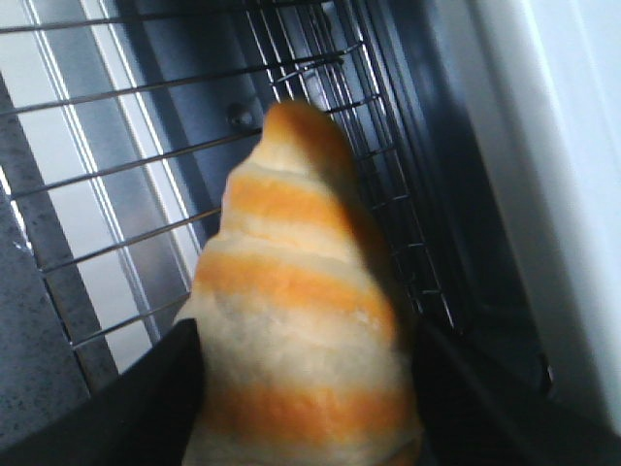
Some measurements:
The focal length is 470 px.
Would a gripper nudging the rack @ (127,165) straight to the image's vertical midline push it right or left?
Right.

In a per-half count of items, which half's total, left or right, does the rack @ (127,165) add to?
Left.

